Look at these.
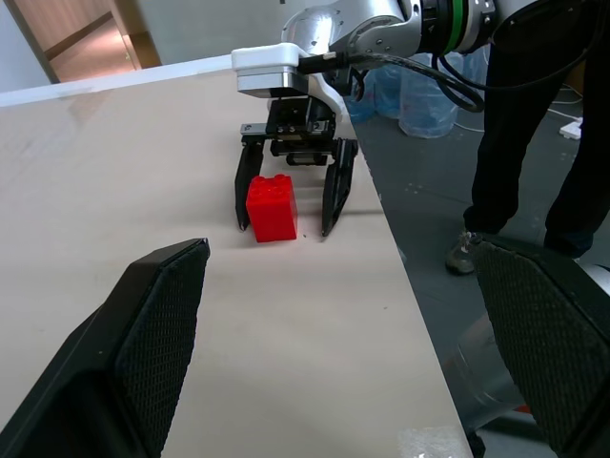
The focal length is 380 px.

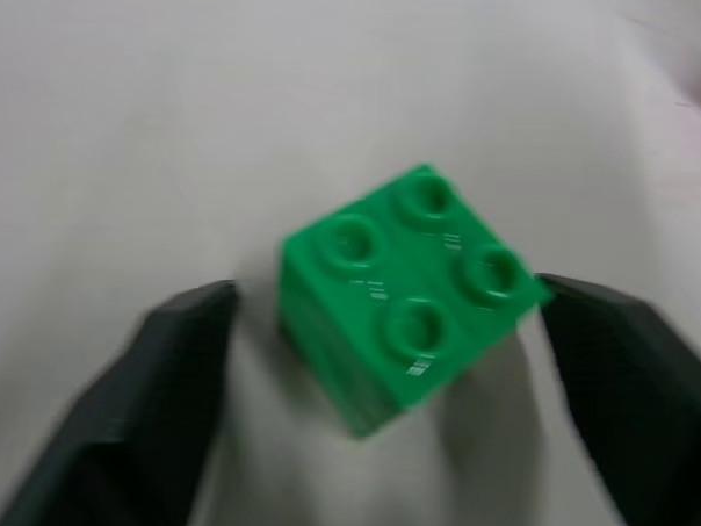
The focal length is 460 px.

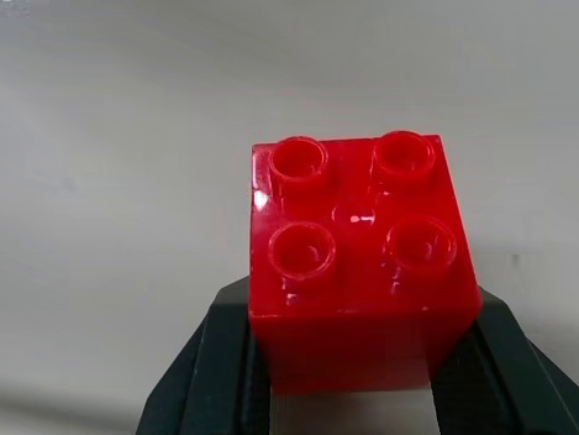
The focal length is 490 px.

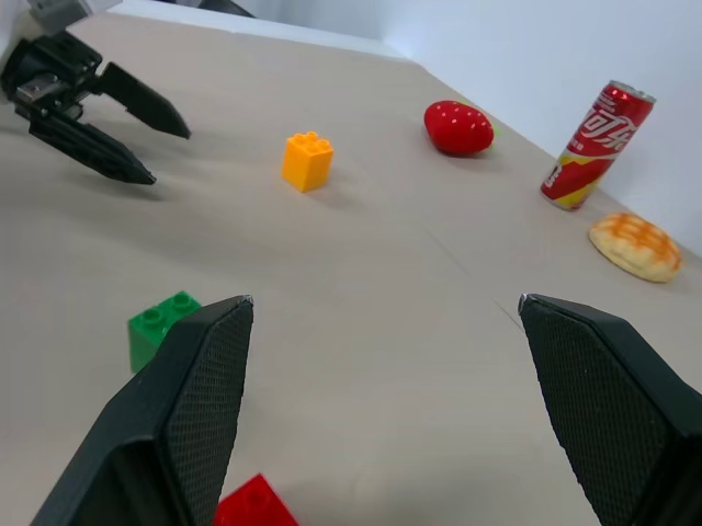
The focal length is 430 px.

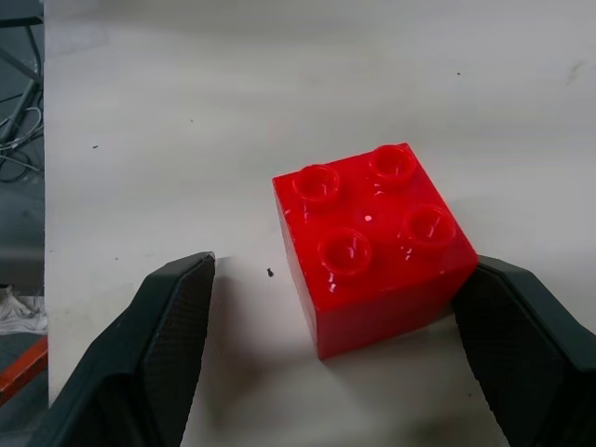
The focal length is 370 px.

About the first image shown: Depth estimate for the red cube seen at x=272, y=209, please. 265 mm
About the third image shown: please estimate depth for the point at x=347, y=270 69 mm
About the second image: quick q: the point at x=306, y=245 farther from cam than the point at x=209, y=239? no
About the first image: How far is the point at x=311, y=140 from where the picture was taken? 302 mm
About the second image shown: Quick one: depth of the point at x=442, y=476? 92 mm
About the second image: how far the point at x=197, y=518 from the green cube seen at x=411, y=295 56 mm
